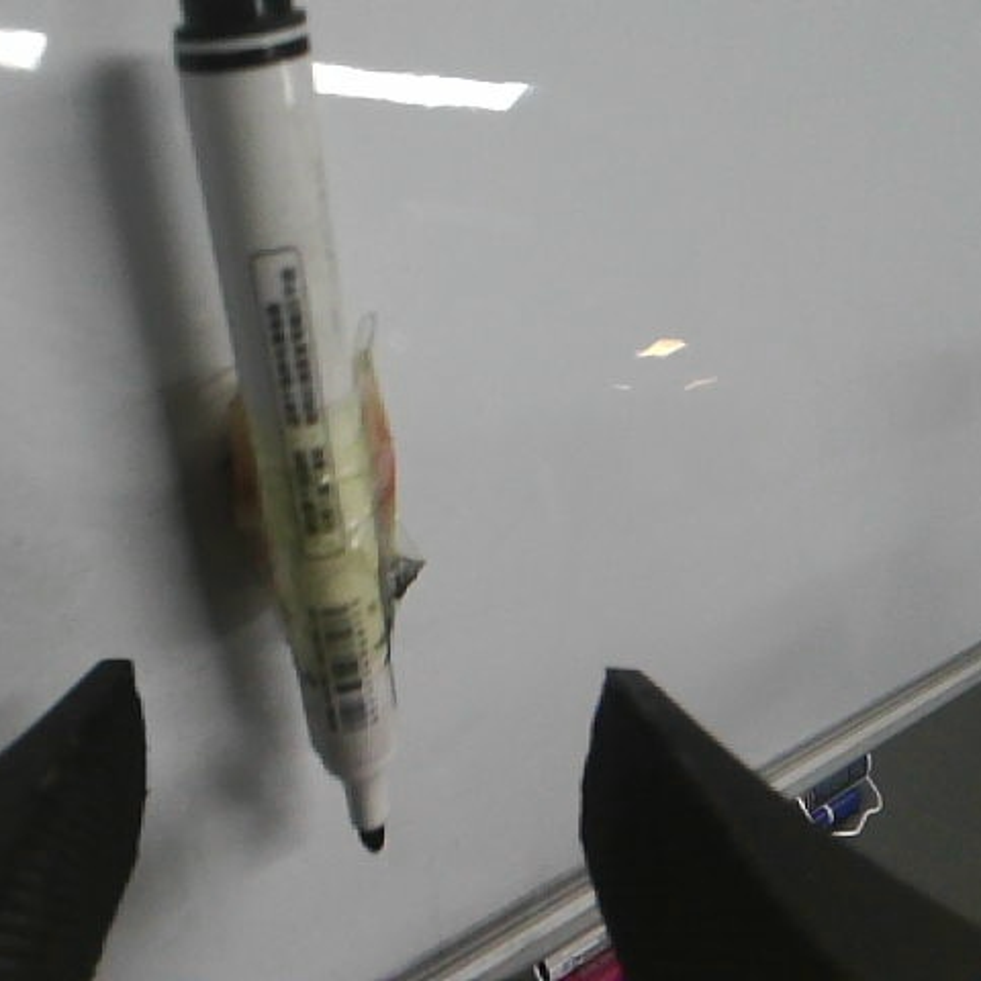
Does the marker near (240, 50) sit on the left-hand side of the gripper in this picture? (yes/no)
yes

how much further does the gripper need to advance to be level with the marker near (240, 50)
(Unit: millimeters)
20 millimeters

